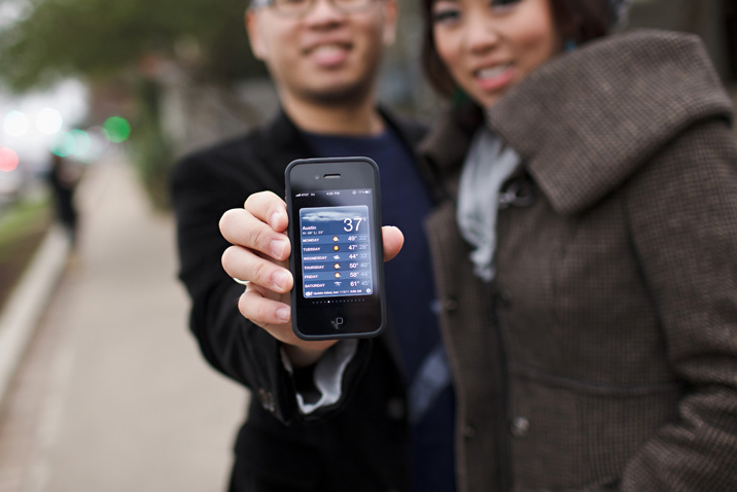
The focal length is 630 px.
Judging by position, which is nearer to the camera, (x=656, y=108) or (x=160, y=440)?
(x=656, y=108)

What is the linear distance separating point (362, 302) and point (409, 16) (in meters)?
8.34

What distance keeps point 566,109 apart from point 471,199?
33cm

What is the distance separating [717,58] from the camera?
8031 millimetres

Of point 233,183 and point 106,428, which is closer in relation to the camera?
point 233,183

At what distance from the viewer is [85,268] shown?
9.44 meters

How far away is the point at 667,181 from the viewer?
123cm

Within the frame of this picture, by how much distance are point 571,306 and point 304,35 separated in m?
0.97

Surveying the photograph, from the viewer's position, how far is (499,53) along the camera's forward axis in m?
1.56

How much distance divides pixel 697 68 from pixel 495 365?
792 mm

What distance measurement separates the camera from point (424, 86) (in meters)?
9.00

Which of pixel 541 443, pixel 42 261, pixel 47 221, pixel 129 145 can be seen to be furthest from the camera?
pixel 129 145

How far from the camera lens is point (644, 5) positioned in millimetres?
7748

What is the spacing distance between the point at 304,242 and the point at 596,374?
2.54 ft

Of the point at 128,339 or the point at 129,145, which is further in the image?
the point at 129,145

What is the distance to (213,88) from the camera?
11.3 meters

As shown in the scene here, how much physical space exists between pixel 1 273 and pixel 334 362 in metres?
10.4

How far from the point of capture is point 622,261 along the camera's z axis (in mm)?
1300

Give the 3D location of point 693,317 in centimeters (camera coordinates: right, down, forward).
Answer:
(62, 14, 121)

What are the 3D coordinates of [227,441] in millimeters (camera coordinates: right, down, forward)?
(-885, 1227, 3986)

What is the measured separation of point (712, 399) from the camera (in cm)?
120

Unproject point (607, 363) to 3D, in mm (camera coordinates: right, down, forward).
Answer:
(504, 248, 1344)

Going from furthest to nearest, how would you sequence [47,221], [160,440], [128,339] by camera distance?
[47,221]
[128,339]
[160,440]
